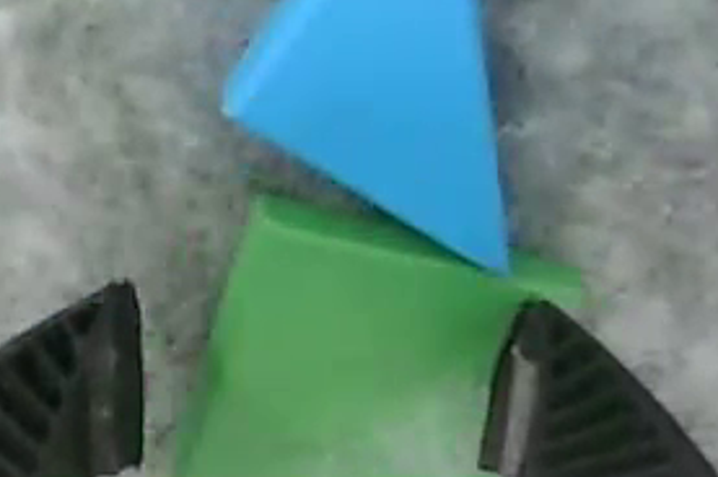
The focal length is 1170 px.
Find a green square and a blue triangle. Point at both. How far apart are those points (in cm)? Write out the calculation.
Green square: at (353, 366), depth ≈ 12.6 cm
Blue triangle: at (390, 37), depth ≈ 10.7 cm
Difference in the image plane ≈ 3.4 cm
Depth difference = 12.6 − 10.7 = 1.9 cm
Distance = √(difference in the image plane² + depth difference²) = √(3.4² + 1.9²) = 3.9 cm
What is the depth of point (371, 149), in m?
0.112
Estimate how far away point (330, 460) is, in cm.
13.3
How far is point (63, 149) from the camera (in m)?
0.121
